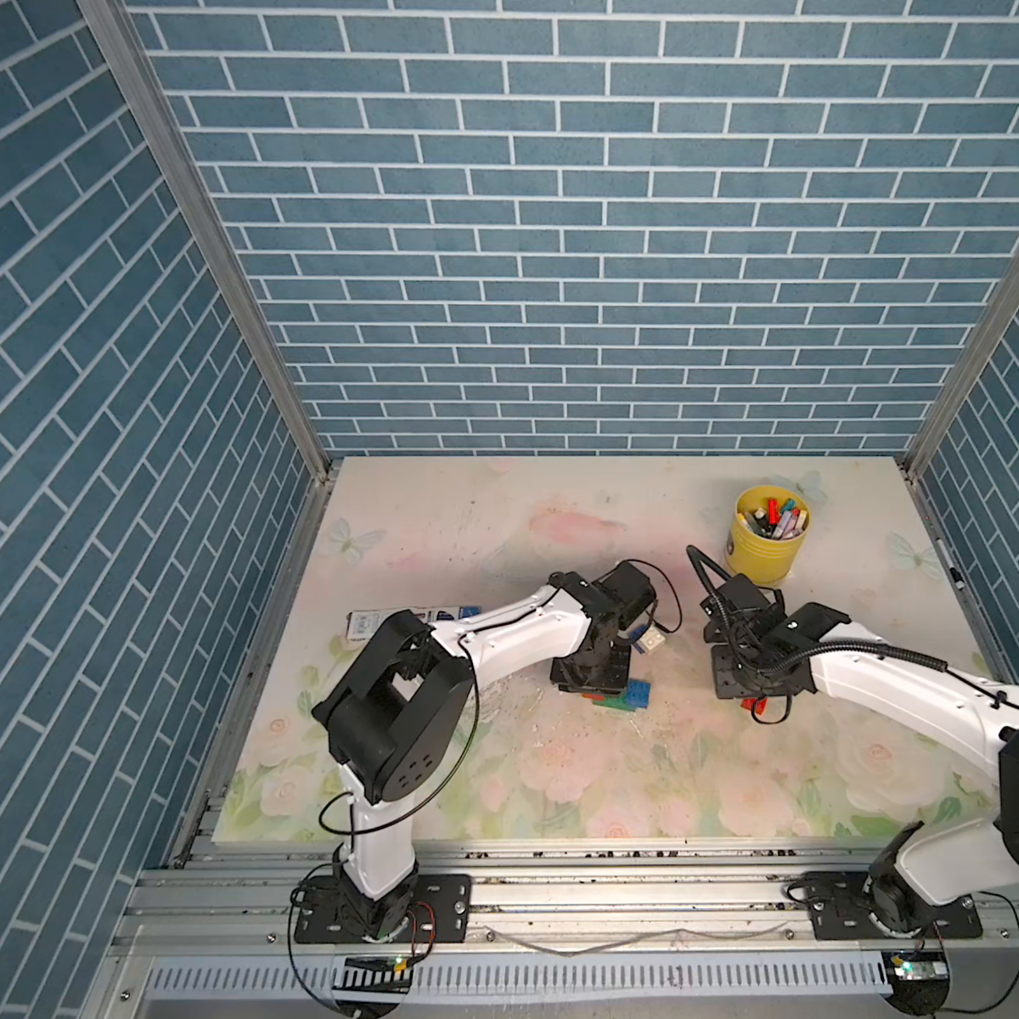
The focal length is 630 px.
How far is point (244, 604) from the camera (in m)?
1.018
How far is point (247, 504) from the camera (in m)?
1.012
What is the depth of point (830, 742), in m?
0.889
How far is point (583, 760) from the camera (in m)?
0.869
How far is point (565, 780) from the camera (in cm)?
85.3
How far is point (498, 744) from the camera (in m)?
0.886
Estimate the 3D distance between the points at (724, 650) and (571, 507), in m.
0.467
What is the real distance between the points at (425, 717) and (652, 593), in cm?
36.5
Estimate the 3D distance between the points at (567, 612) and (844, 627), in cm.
27.3
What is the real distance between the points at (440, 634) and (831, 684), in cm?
36.6
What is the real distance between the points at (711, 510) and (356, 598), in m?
0.648
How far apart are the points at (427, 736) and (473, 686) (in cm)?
5.0
